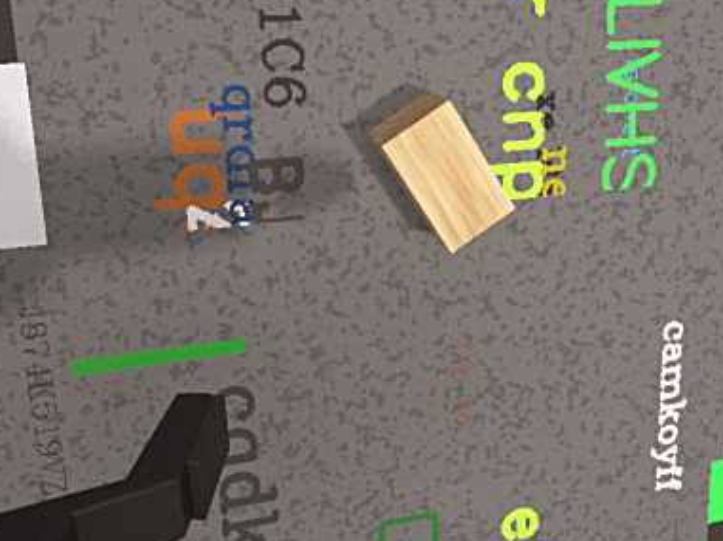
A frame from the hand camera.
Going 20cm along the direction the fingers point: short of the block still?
no
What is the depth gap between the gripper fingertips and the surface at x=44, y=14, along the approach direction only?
11.6cm
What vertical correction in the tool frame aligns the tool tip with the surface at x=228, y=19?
up 5.6cm
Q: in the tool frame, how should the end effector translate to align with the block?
left 0.6cm; up 0.8cm
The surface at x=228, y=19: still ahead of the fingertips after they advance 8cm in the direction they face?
yes
